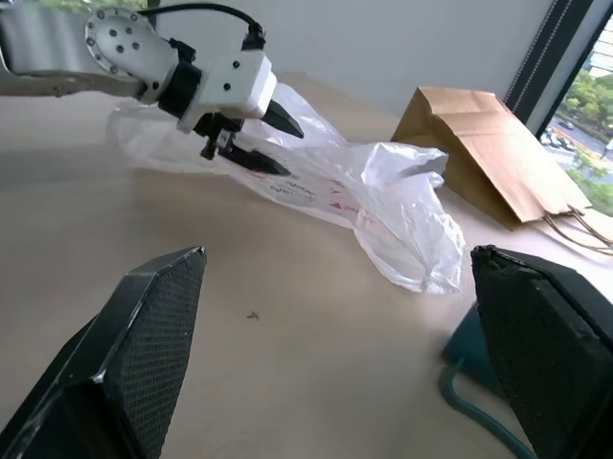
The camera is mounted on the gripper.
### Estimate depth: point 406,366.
24.3 cm.

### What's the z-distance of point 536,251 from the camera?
Around 42.8 cm.

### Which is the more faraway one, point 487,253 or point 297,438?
Point 297,438 is further away.

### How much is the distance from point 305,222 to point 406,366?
About 16.5 cm.

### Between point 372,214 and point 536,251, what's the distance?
roughly 23.0 cm

